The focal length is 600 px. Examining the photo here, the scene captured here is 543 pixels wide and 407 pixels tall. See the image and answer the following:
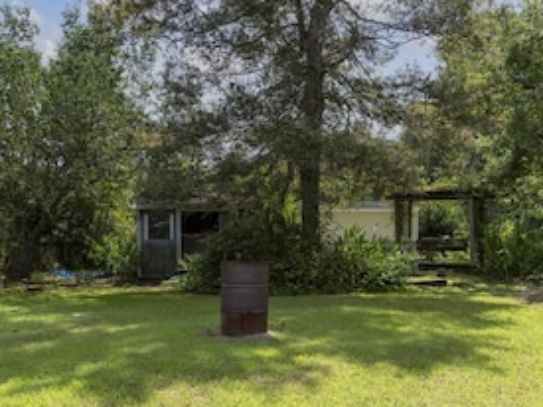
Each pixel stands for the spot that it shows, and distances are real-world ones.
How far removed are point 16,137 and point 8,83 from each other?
1523 mm

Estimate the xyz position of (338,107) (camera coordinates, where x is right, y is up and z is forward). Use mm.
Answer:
(1345, 1915, 12348)

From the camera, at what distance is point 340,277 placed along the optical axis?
39.9 ft

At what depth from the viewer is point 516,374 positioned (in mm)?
5238

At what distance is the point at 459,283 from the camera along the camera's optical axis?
14216 mm

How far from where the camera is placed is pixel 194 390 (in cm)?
460

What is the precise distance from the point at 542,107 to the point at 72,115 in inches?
435

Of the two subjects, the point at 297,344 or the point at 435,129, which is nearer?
the point at 297,344

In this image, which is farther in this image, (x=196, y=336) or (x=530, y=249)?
(x=530, y=249)

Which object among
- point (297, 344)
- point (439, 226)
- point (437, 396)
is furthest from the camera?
point (439, 226)

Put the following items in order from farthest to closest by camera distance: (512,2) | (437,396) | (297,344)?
(512,2) > (297,344) > (437,396)

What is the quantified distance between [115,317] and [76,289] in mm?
5068

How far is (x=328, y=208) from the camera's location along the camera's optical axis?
44.5 ft

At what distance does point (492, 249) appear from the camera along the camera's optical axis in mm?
15697

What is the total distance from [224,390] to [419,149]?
8.30 m

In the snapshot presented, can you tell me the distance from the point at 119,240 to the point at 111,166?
83.2 inches

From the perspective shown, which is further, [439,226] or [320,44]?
[439,226]

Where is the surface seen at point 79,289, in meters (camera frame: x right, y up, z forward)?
(-4.28, -1.93, 13.06)

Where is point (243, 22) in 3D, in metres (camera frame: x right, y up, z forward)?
(-0.56, 3.49, 11.88)

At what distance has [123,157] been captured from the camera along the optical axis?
15.8 metres

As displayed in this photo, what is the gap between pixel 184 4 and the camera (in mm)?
11872

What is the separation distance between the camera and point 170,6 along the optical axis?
39.2ft

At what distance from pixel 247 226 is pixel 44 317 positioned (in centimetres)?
491
